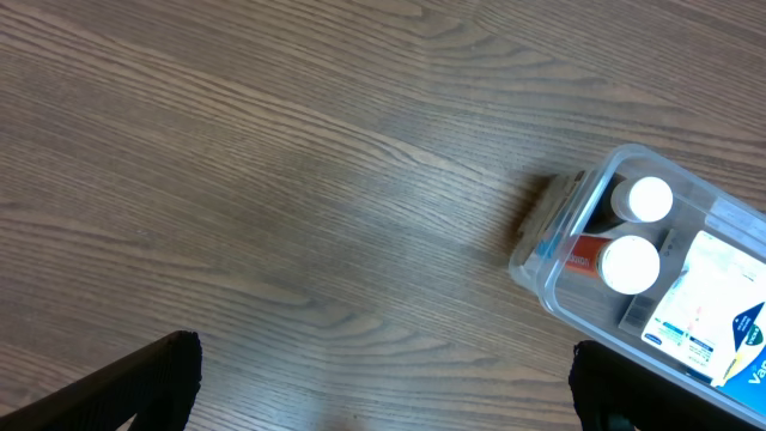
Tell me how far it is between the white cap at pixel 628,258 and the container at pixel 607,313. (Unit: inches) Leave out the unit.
7.0
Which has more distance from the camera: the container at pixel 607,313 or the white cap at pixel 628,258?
container
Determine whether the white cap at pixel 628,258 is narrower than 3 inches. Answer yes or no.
Yes
